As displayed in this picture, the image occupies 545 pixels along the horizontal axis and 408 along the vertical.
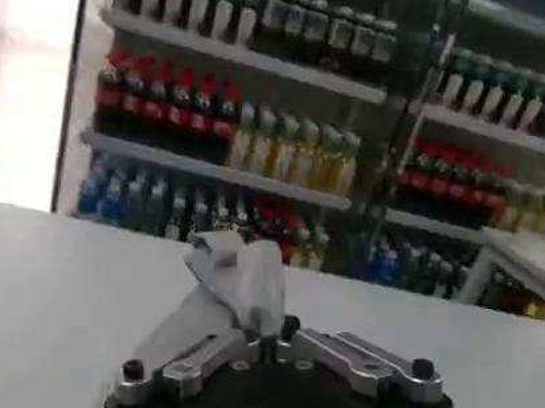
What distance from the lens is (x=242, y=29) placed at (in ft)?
4.291

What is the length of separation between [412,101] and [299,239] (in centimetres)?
55.8

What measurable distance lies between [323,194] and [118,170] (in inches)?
27.98

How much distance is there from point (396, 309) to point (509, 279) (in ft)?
4.167

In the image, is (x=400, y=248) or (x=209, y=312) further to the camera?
(x=400, y=248)

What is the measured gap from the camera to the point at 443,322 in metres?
0.656

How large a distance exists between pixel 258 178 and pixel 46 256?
3.099ft

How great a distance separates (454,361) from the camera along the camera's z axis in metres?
0.564

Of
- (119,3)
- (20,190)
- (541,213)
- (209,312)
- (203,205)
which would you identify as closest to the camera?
(209,312)

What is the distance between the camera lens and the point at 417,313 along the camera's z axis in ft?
2.173

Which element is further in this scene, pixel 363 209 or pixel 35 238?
pixel 363 209

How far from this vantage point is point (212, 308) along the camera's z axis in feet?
1.637

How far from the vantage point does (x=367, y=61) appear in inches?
55.49

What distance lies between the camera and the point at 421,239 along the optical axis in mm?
1729

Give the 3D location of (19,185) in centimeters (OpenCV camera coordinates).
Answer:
(-117.8, -8.7, 193.8)

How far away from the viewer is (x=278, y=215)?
1503 millimetres

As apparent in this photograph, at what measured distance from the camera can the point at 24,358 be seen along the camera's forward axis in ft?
1.127

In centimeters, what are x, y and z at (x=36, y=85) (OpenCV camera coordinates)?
(-101.6, -51.3, 180.8)

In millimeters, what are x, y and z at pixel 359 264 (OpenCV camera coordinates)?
(282, 201, 1461)

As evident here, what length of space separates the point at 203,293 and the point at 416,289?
50.41 inches

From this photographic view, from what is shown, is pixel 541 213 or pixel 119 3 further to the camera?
pixel 541 213

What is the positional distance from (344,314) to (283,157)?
0.878m

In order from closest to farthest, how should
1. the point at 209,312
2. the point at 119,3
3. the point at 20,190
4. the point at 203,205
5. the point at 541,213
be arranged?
1. the point at 209,312
2. the point at 119,3
3. the point at 203,205
4. the point at 541,213
5. the point at 20,190
